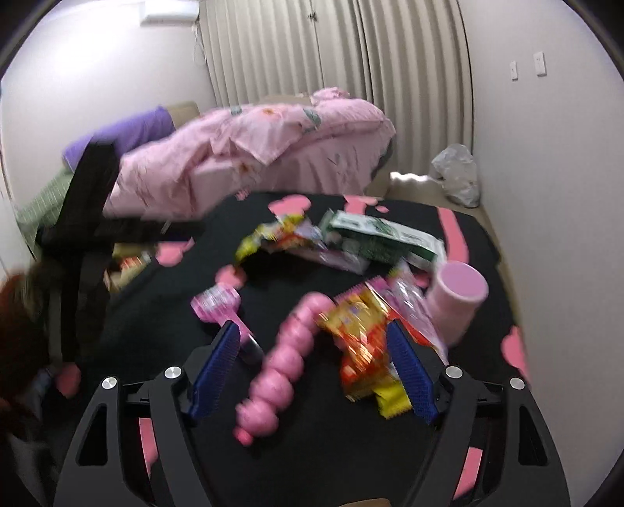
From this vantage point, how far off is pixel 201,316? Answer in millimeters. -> 226
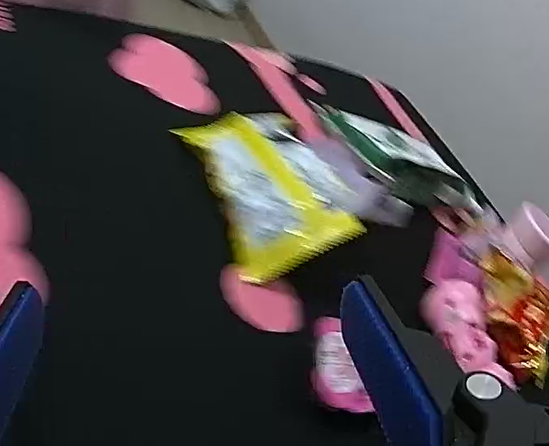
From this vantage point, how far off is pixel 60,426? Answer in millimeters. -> 162
